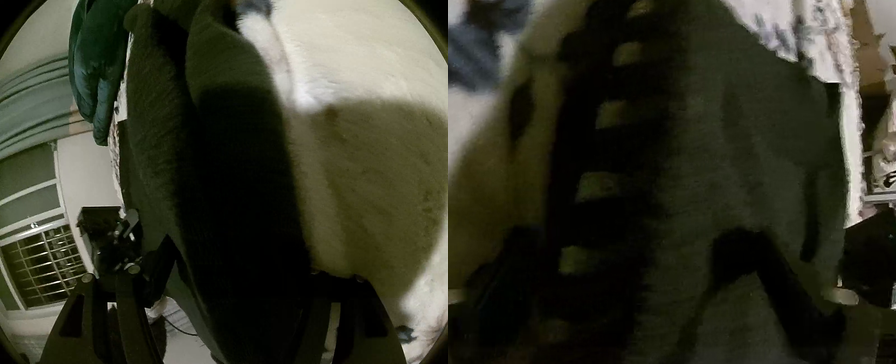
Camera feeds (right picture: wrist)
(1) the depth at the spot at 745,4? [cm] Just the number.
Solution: 21.9
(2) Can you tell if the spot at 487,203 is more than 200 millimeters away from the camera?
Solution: no
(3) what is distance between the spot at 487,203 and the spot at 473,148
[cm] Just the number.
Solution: 1.6
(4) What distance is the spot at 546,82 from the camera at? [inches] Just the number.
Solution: 3.8
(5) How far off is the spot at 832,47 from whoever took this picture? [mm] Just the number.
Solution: 520
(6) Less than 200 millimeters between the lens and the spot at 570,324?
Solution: yes
